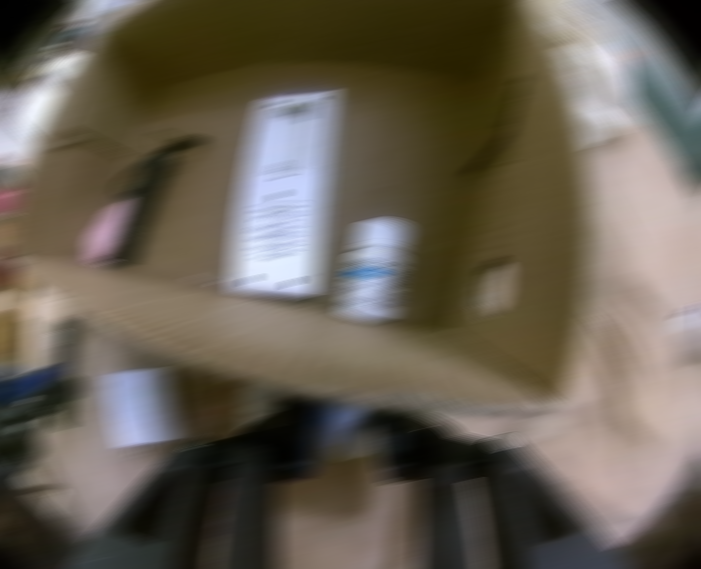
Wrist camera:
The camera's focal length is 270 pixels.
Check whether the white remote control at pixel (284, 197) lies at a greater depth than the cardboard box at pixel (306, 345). yes
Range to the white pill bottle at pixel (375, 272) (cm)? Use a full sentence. The distance between the camera and the white pill bottle at pixel (375, 272) comes out to 12.0 cm.
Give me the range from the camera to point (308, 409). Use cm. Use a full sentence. The distance between the camera and point (308, 409) comes out to 8.7 cm.
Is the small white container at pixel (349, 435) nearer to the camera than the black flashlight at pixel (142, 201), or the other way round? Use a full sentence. Looking at the black flashlight at pixel (142, 201) and the small white container at pixel (349, 435), the camera sits closer to the small white container.
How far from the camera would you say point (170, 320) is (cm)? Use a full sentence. The distance between the lens and point (170, 320) is 6.7 cm.
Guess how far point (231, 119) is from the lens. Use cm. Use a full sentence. Point (231, 119) is at a depth of 14.3 cm.
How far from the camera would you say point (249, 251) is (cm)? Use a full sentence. In camera coordinates, point (249, 251) has a depth of 12.7 cm.
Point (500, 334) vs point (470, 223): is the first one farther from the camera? no
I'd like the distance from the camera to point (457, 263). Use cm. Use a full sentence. The camera is separated from point (457, 263) by 13.5 cm.
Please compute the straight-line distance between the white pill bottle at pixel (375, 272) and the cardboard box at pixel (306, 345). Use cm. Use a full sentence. Going straight from the white pill bottle at pixel (375, 272) to the cardboard box at pixel (306, 345) covers 6.0 cm.
